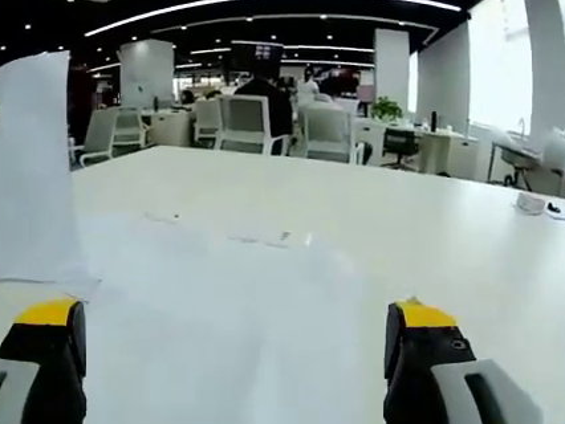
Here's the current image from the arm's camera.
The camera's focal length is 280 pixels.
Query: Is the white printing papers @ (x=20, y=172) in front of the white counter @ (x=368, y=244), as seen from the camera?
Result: yep
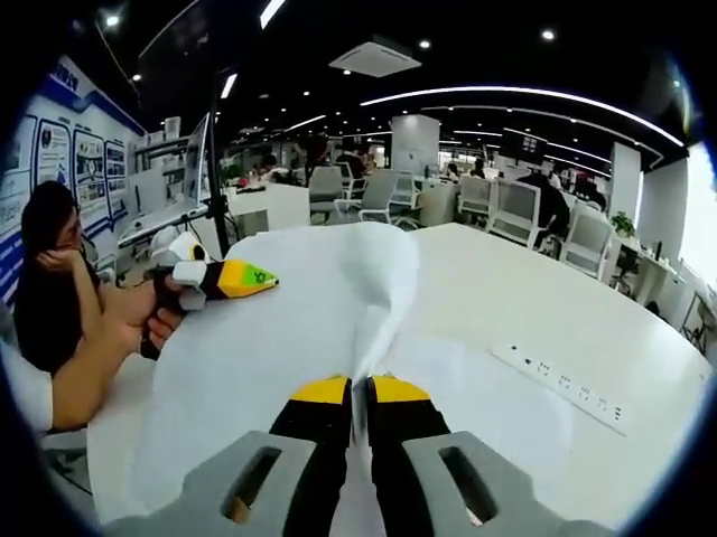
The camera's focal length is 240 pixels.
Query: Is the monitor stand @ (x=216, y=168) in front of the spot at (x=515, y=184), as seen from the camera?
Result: yep
